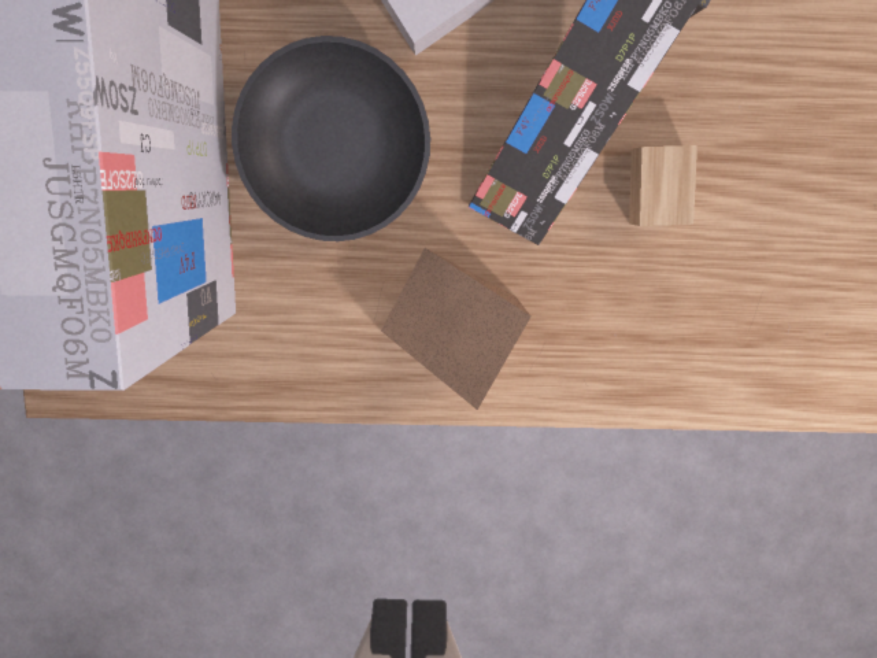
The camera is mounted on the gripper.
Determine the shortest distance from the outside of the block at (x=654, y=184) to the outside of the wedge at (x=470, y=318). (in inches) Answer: 3.0
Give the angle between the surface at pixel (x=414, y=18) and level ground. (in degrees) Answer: 0
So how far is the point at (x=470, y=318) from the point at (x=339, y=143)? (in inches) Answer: 4.8
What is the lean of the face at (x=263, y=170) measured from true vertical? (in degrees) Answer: 46
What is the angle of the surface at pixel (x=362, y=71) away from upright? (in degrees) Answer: 48
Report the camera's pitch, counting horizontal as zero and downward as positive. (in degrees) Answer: 78
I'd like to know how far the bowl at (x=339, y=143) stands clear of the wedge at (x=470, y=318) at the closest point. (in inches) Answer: 1.2
